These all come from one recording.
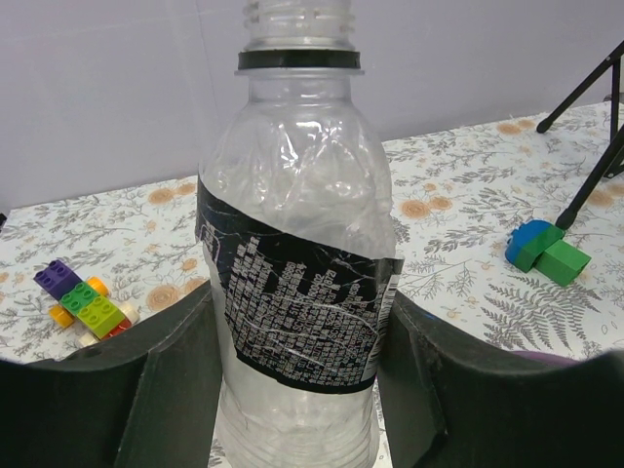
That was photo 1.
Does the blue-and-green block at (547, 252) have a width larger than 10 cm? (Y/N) N
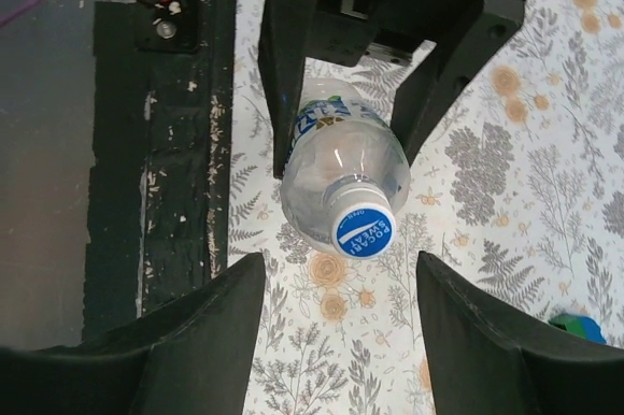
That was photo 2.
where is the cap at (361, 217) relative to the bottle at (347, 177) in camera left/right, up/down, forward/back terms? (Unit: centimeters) right: 0.6 cm; down: 1.8 cm; back: 2.0 cm
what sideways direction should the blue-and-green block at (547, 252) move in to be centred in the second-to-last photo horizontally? left
